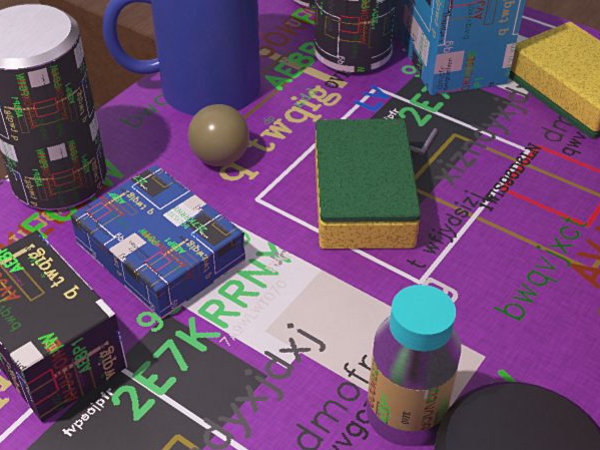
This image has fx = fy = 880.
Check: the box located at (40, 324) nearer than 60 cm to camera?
Yes
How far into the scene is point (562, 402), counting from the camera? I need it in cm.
Approximately 44.6 cm
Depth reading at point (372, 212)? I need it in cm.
Approximately 54.4 cm
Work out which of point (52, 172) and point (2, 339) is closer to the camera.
Point (2, 339)
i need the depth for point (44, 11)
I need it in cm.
Approximately 53.6 cm
